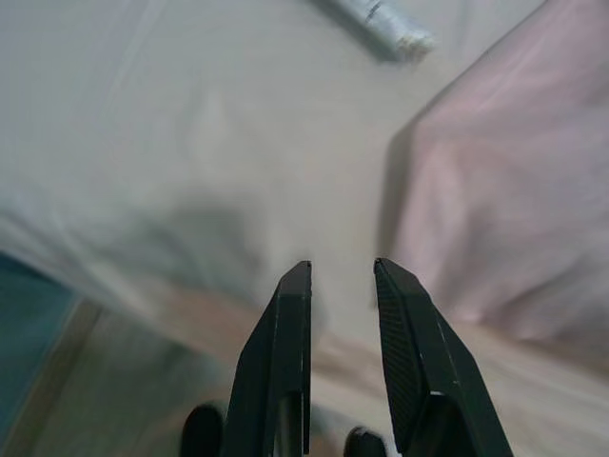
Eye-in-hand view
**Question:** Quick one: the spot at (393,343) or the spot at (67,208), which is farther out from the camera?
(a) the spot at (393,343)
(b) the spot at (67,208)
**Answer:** b

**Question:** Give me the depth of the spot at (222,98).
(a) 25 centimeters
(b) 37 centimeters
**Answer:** a

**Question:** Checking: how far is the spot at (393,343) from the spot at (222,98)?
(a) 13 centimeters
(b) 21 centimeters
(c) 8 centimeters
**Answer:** b

